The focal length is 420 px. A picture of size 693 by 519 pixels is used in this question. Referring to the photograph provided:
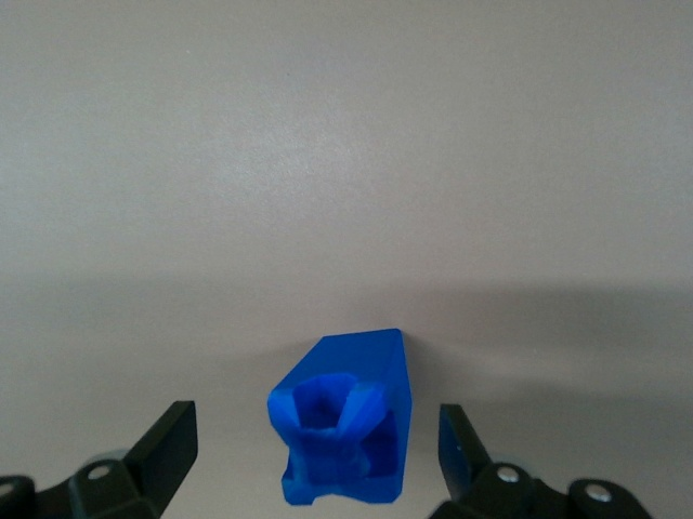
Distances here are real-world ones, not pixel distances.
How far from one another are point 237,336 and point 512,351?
15.0 centimetres

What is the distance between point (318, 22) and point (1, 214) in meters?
0.23

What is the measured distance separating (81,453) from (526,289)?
28.9 centimetres

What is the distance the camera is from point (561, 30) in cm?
19.7

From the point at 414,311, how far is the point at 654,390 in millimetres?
121

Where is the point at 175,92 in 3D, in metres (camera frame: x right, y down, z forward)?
(-0.100, -0.096, 0.237)

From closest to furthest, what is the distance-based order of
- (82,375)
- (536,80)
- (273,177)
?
(536,80)
(273,177)
(82,375)

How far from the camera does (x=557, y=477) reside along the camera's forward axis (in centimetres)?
21.2

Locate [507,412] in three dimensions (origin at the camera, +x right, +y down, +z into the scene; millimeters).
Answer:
(80, 79, 214)

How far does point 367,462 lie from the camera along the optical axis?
140 millimetres

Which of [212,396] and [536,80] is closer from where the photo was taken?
[536,80]

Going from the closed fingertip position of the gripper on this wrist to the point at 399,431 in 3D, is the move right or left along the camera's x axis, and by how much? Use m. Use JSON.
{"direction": "right", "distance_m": 0.027}

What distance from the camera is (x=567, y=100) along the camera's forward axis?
0.20 meters

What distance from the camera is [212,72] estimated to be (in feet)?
0.76

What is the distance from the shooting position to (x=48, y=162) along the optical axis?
256mm

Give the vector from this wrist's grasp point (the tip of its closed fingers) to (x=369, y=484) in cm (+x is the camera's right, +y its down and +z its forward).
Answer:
(1.6, 2.2, -1.7)

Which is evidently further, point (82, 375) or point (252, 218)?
point (82, 375)

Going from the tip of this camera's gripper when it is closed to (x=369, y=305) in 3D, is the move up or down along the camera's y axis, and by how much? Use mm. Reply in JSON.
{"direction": "up", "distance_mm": 29}

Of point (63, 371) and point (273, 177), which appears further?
point (63, 371)

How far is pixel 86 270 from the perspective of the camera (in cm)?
25.6

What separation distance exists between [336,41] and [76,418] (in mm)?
279

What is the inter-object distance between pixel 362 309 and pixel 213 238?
9.4cm

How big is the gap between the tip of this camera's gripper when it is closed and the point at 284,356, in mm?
85

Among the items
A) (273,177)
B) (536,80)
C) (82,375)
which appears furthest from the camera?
(82,375)

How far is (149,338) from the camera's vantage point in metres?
0.25

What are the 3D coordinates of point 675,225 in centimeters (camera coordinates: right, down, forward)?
(15.2, -1.6, 19.4)

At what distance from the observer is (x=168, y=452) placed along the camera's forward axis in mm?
117
